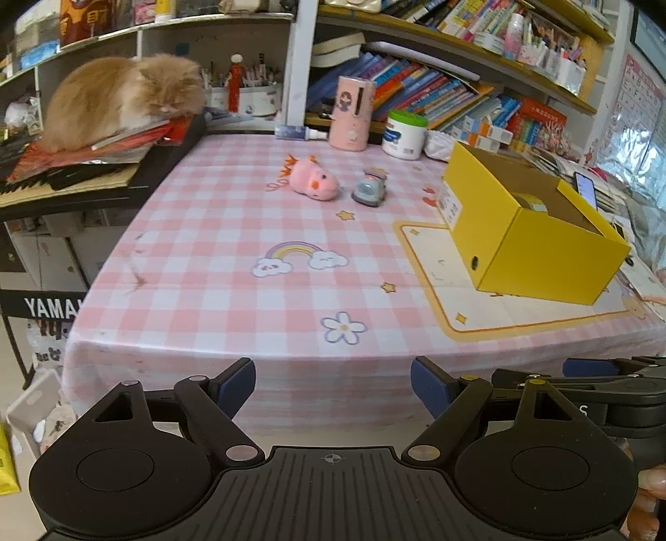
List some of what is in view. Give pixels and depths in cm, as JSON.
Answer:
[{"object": "yellow box", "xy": [537, 254], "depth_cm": 31.4}, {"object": "pink checked tablecloth", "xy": [233, 266], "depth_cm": 32.8}, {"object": "orange cat", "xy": [121, 98], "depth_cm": 43.0}, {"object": "small grey toy car", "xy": [369, 192], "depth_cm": 44.8}, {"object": "pink plush toy", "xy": [314, 184], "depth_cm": 43.1}]

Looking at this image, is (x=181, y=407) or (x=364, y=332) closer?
(x=181, y=407)

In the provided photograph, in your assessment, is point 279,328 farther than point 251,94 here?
No

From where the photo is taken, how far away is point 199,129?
0.621 meters

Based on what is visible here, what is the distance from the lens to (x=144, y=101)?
0.443 m

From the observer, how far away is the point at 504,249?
31.4 cm

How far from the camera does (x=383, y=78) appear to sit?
0.683 metres

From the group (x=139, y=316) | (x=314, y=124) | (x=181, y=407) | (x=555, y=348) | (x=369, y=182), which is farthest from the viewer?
(x=314, y=124)

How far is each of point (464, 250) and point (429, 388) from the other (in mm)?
324

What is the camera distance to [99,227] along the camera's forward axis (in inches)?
33.51

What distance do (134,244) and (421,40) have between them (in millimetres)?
795

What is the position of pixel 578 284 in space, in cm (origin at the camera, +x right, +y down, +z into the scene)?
(34.8, -0.5, 34.6)

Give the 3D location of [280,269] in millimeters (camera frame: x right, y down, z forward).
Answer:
(-59, -20, 336)

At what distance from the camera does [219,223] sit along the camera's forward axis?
0.384m

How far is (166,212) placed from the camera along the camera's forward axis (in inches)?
15.35

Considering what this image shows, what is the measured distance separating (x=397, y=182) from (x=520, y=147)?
662mm

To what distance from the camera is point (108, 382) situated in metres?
0.259

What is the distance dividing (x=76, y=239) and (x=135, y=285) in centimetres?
95.2
